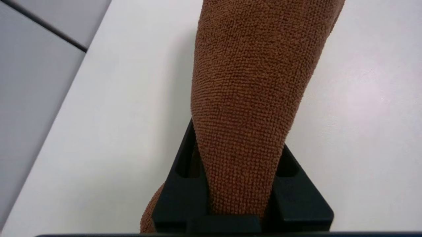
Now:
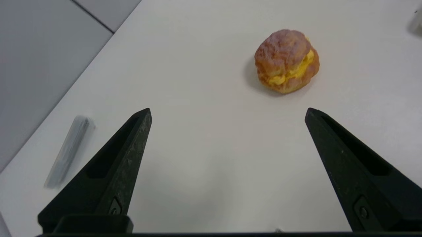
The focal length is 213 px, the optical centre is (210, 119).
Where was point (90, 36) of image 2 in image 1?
[37, 78]
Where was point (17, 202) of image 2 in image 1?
out of view
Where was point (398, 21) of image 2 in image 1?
out of view
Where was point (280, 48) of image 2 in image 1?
out of view
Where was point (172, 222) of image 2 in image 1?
out of view
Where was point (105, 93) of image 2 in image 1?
[119, 195]
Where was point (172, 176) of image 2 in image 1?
out of view
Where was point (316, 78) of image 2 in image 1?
out of view
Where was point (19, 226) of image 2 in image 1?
out of view
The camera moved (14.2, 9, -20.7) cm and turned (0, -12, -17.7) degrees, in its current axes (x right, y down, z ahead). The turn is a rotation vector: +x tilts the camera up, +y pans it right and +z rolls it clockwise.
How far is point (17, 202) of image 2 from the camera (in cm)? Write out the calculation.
Same point in image 1: out of view, so can't triangulate
Depth ≈ 40.0 cm
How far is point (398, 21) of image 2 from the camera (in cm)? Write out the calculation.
Same point in image 1: out of view, so can't triangulate
Depth ≈ 26.4 cm
